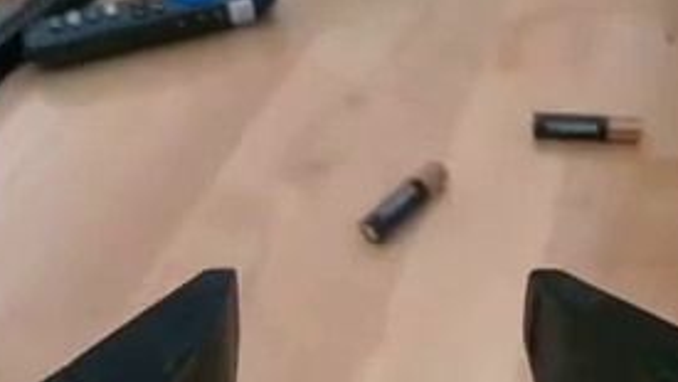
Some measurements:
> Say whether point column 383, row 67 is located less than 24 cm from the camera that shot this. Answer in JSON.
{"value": false}
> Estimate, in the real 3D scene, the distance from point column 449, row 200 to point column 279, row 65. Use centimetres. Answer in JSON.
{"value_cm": 13.3}
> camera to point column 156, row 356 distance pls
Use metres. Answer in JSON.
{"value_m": 0.076}
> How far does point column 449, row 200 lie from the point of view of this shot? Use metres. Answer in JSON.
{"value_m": 0.306}
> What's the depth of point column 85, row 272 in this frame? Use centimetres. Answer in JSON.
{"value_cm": 30.0}
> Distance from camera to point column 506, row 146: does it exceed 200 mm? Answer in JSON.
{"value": true}
